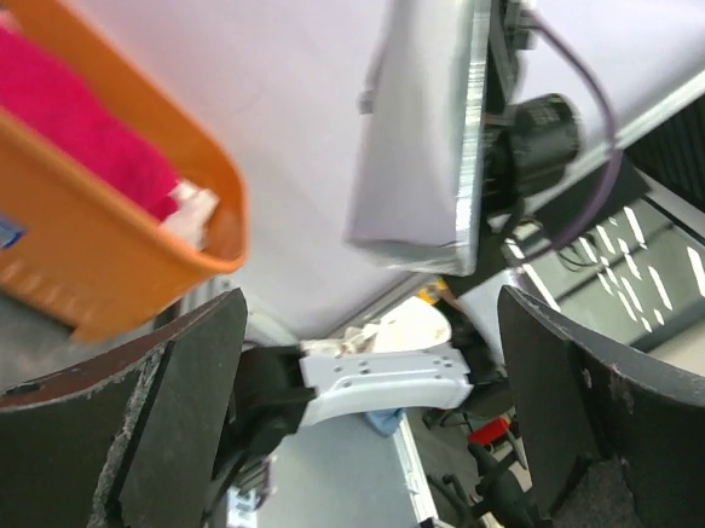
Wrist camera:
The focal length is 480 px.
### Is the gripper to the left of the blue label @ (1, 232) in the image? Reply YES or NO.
NO

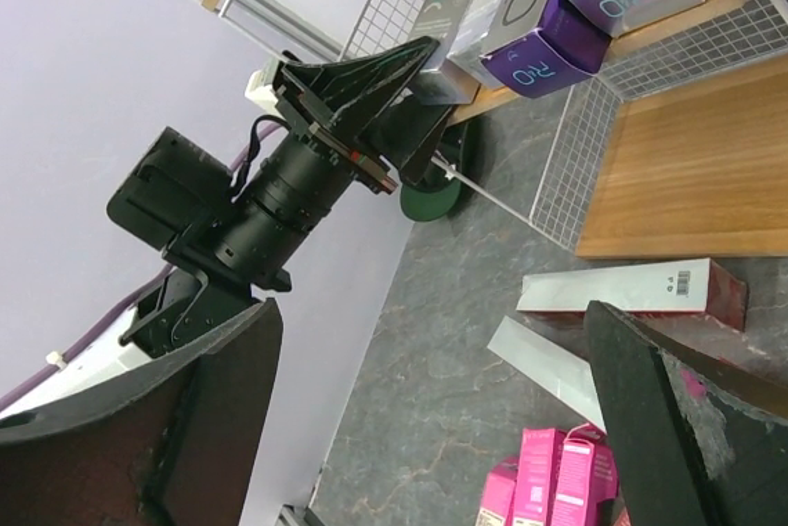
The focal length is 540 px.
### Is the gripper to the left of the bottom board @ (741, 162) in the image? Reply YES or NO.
YES

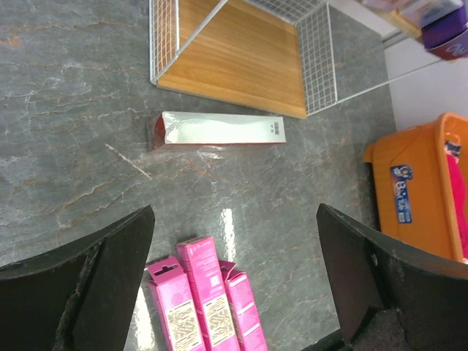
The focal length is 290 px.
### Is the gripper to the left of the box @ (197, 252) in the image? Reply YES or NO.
NO

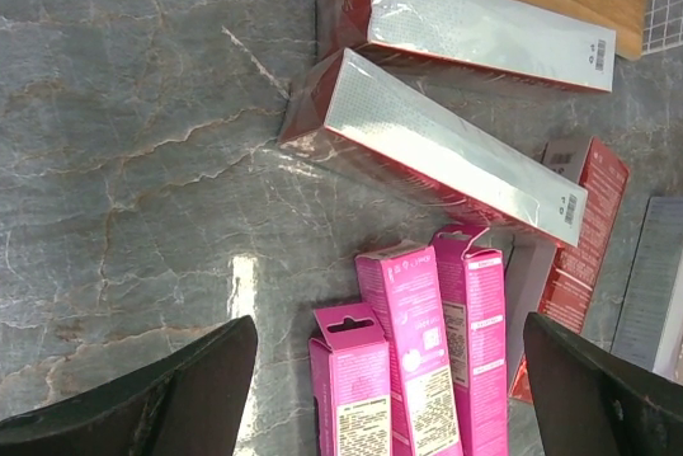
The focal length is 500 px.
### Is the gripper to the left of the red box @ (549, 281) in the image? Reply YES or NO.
YES

